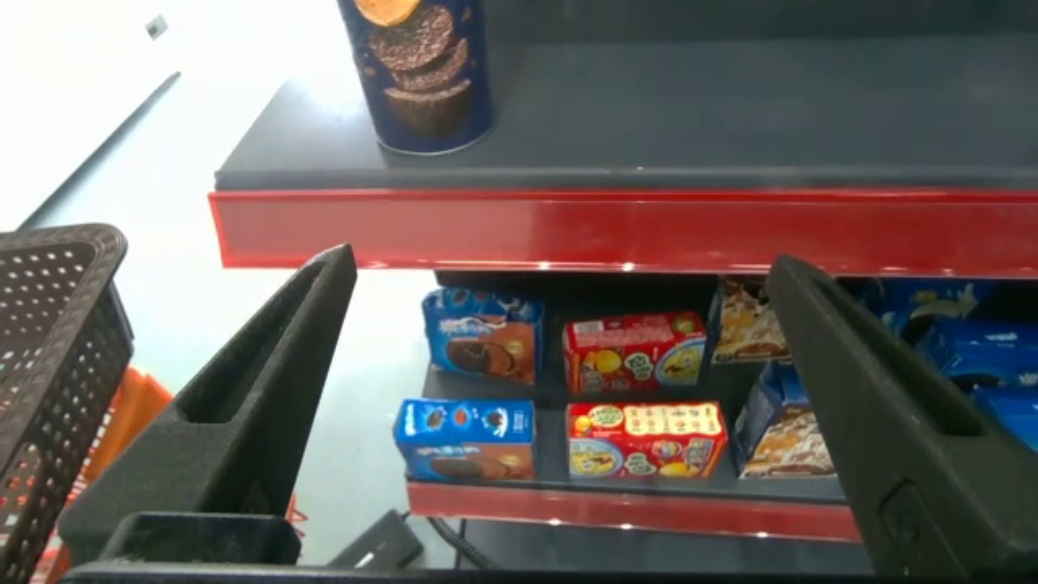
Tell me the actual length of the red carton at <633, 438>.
5.8 in
